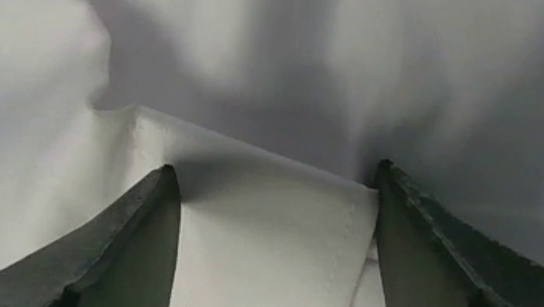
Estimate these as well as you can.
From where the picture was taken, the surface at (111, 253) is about 9.6 centimeters away.
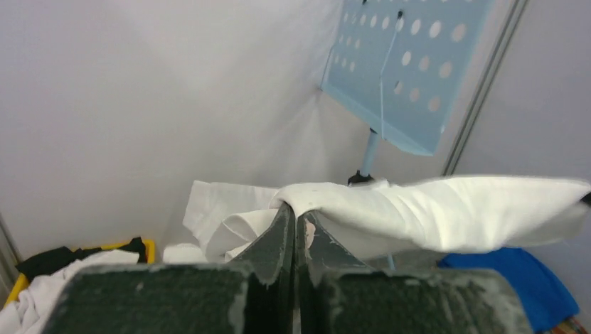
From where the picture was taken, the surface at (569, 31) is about 70.5 centimeters away.
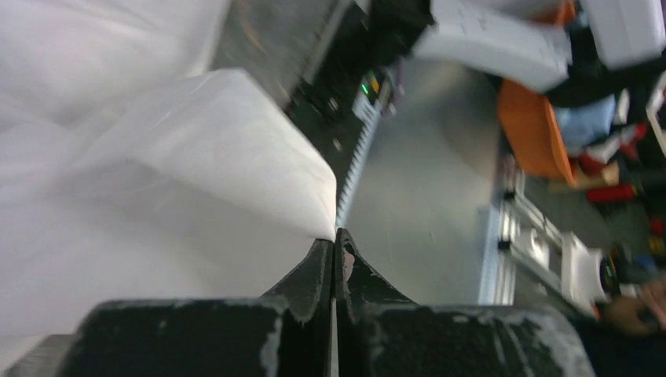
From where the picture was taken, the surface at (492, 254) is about 65.8 centimeters away.
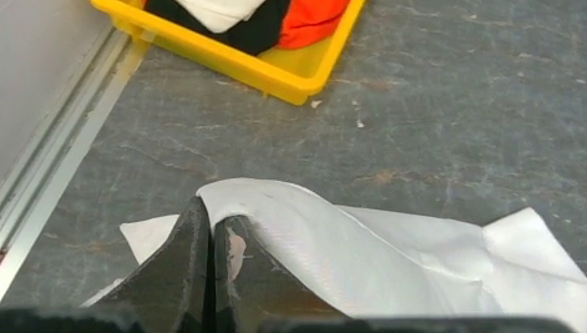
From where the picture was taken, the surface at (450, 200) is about 51.7 centimeters away.
